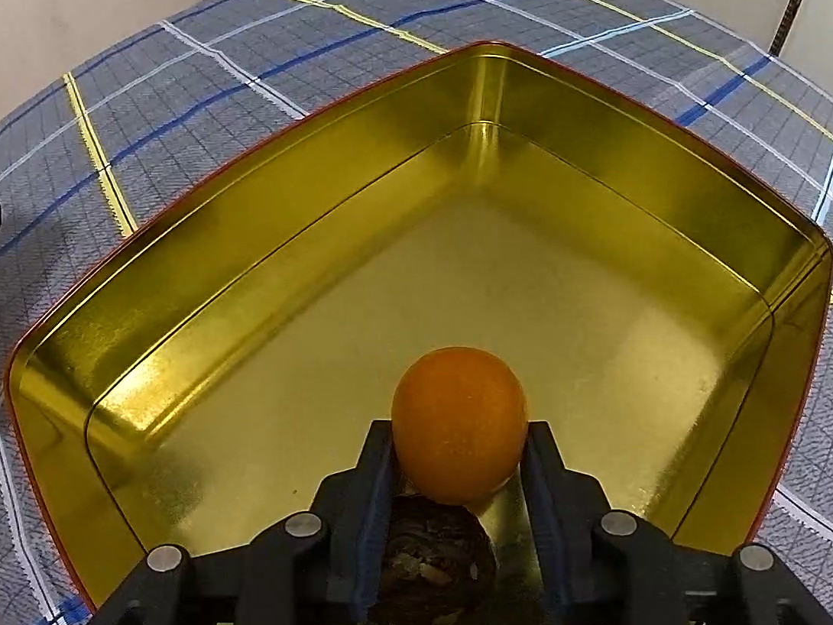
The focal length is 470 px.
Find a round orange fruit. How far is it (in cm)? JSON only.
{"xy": [458, 404], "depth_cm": 9.7}
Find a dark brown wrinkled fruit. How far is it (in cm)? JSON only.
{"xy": [437, 570], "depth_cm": 9.6}
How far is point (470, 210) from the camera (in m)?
0.194
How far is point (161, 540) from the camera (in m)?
0.116
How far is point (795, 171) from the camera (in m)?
0.241
